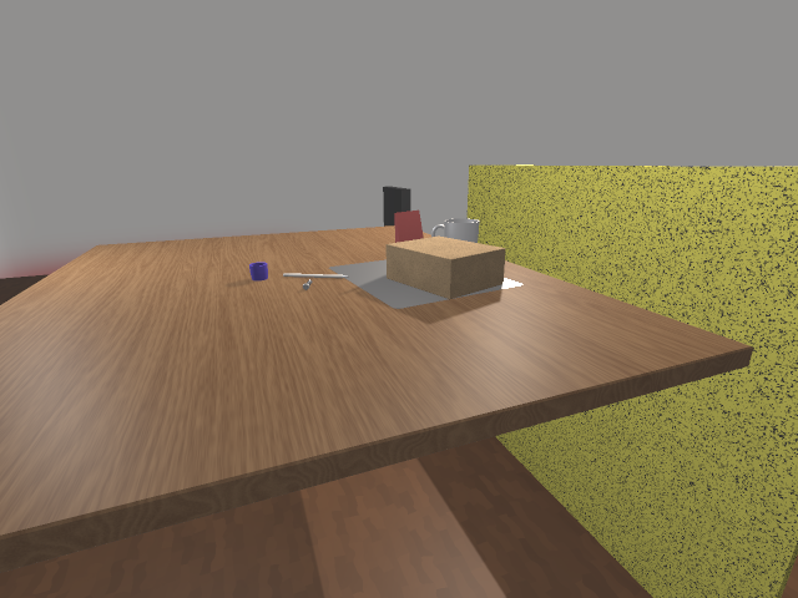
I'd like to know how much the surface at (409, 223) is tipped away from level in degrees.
Roughly 77°

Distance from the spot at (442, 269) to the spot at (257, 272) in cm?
Roughly 38.4 centimeters

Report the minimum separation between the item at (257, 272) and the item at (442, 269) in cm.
Roughly 24.8 centimeters

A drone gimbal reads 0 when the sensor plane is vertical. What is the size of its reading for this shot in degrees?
Roughly 18°

